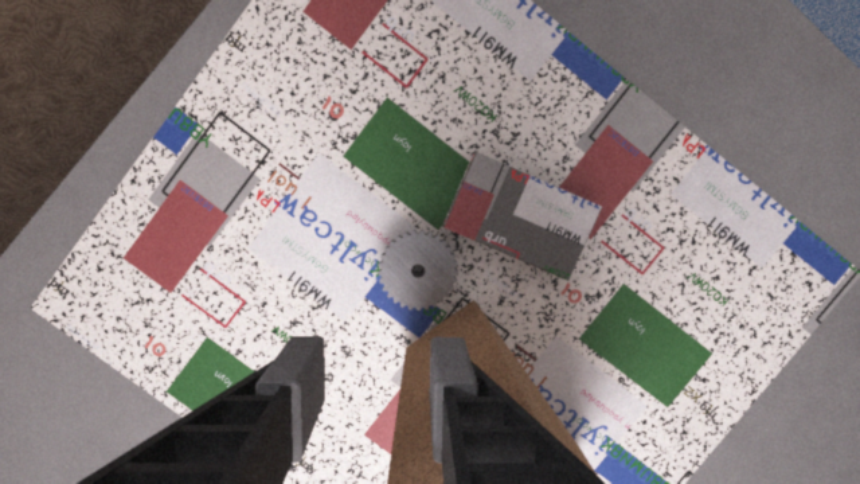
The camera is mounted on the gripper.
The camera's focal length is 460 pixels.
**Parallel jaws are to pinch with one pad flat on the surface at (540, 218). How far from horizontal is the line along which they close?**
90°

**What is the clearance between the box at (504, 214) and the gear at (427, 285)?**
7 mm

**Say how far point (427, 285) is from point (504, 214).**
69 mm

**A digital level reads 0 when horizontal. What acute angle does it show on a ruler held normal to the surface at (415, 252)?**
90°

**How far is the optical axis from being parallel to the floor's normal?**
5°

